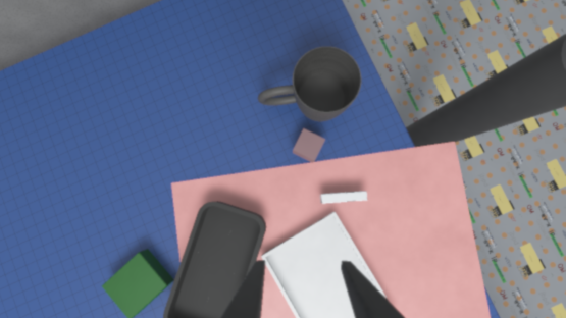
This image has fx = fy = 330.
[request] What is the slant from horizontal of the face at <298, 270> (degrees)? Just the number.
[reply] 0
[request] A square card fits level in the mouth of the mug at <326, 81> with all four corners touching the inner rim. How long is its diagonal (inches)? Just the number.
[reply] 3
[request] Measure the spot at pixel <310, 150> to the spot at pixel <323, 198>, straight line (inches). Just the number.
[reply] 2
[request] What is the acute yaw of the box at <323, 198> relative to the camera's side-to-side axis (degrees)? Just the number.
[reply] 4
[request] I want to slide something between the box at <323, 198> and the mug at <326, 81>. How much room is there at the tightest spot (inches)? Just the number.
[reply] 3
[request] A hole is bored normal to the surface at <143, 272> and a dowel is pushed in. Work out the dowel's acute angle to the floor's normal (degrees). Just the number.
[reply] 0
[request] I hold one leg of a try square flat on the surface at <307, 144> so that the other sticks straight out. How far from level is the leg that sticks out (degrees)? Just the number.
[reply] 90
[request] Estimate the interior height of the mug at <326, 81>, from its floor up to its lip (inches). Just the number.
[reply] 3
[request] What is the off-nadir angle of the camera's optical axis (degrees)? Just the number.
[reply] 6
